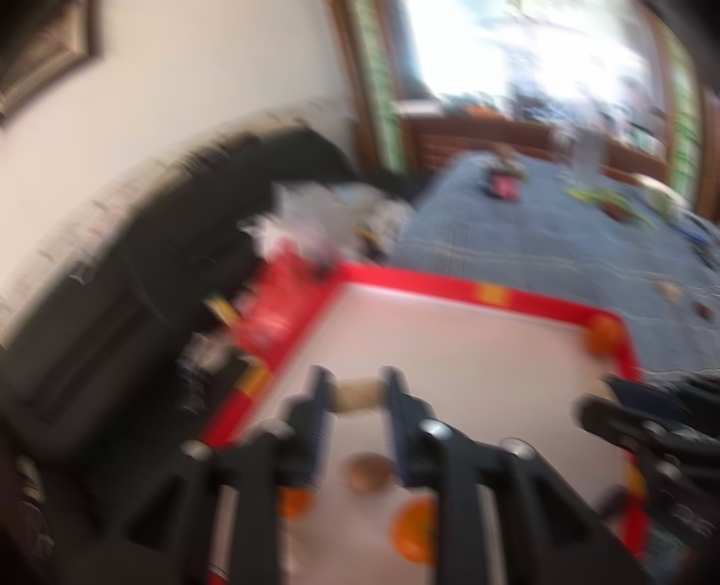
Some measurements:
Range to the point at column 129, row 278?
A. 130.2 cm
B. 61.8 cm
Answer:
B. 61.8 cm
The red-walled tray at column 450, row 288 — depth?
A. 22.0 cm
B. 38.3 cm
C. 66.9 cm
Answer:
A. 22.0 cm
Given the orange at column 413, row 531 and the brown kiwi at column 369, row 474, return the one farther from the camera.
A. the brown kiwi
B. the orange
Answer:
A. the brown kiwi
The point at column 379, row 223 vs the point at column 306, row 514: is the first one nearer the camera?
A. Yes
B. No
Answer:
B. No
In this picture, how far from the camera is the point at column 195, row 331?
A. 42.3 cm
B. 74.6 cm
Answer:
B. 74.6 cm
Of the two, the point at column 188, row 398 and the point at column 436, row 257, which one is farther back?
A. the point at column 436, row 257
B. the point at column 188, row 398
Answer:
B. the point at column 188, row 398
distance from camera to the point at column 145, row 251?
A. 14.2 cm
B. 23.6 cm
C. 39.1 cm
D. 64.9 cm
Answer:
D. 64.9 cm
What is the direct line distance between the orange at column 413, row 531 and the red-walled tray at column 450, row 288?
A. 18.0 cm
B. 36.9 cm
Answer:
A. 18.0 cm
